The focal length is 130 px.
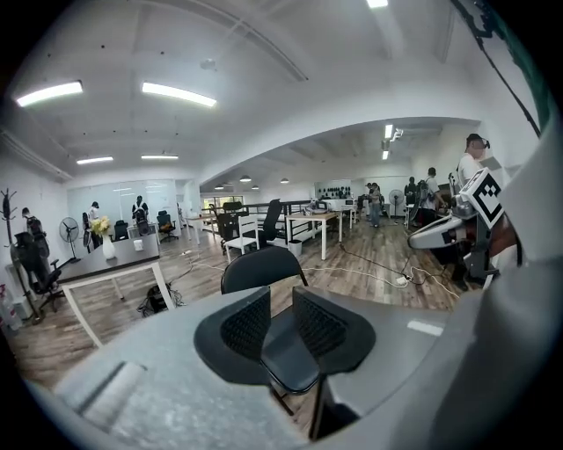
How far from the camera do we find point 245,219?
190.3cm

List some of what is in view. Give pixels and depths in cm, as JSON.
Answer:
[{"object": "chair", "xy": [261, 267], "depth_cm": 63.7}]

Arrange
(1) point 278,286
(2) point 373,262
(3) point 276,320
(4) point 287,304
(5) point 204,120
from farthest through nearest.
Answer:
(5) point 204,120
(2) point 373,262
(1) point 278,286
(4) point 287,304
(3) point 276,320

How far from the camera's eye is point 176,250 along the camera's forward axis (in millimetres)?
3001

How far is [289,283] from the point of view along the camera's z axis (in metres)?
1.616

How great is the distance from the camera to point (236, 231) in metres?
2.476

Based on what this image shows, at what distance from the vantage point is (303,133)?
85.62 inches

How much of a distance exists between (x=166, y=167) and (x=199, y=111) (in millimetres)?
2790

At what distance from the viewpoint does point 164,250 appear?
2.938m

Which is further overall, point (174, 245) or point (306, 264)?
point (174, 245)

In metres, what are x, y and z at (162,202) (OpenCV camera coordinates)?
(-4.594, -0.781, 4.138)

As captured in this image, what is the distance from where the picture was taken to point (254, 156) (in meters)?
3.052

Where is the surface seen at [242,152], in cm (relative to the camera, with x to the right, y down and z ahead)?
(-102.4, -189.4, 326.3)

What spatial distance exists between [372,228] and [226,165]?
513.4 cm

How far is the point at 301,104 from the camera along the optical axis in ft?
6.689

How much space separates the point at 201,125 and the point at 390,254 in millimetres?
5923

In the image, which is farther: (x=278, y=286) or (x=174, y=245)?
(x=174, y=245)

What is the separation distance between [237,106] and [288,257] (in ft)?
12.995
